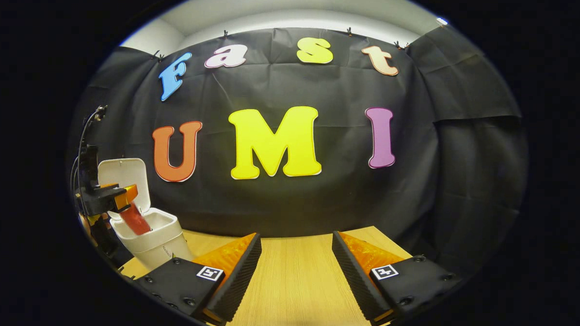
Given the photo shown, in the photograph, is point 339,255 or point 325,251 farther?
point 325,251

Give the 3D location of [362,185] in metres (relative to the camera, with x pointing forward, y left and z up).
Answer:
(0.638, -0.329, -0.114)

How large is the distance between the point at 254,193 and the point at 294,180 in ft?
0.59

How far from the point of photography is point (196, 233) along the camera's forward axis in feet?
2.19

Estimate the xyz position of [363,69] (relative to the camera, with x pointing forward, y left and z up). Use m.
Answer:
(0.631, -0.393, 0.584)

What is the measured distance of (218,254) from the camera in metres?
0.10

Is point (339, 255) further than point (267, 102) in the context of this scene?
No

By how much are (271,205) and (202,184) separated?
0.34 m

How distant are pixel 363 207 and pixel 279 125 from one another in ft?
1.92

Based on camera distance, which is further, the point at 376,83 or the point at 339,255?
the point at 376,83

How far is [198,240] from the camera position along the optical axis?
1.925 ft

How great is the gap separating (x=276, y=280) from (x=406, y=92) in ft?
3.82

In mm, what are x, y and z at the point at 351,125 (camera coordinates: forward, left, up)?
(616, -267, 188)

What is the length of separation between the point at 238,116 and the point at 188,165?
1.156 ft

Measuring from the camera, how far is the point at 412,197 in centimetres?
63.7

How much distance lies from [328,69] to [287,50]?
0.911 ft

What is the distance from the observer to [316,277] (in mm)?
373

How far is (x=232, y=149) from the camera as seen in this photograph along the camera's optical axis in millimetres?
621

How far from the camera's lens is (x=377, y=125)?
1.993 feet

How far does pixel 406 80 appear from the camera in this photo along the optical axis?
0.60 m

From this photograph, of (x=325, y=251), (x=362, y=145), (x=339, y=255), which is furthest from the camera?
(x=362, y=145)

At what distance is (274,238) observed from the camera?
2.222ft

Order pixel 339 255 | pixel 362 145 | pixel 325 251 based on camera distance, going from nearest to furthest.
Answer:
pixel 339 255, pixel 325 251, pixel 362 145
